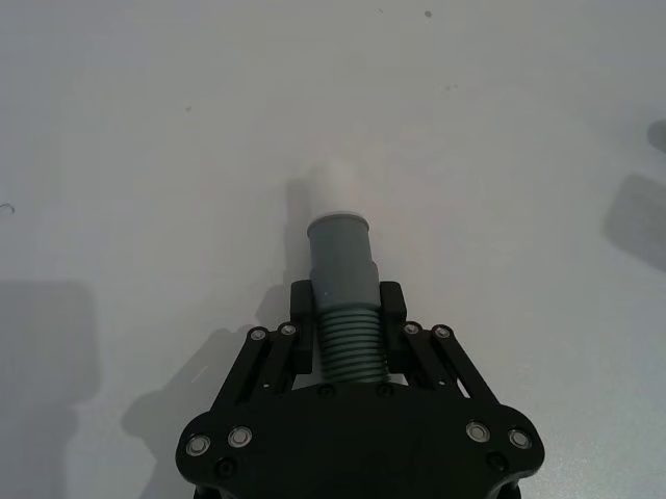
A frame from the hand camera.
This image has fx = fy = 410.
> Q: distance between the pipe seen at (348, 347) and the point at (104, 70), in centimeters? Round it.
~17cm
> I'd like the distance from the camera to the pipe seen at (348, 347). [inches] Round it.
~6in
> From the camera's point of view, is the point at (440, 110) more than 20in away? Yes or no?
no
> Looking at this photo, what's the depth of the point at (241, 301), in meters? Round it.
~0.16m
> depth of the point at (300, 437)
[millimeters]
~93mm
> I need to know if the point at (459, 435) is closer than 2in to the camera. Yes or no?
no
